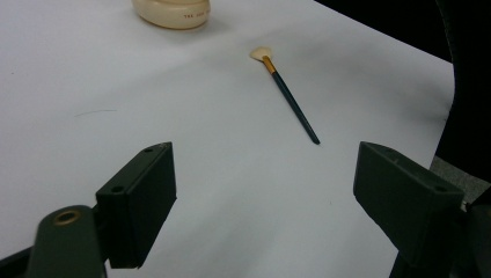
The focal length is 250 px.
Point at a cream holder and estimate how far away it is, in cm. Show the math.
Pixel: (173, 14)
Endpoints: (139, 14), (207, 14)
Size in the image = 207 - 139 = 68 px
Physical size ≈ 8.5 cm
Distance = focal length · physical size / size in the image = 250 · 8.5 / 68 = 31.2 cm
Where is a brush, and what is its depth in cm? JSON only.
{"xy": [261, 53], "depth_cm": 31.9}
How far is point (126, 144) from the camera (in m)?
0.19
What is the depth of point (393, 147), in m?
0.26
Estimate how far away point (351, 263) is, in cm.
16.7
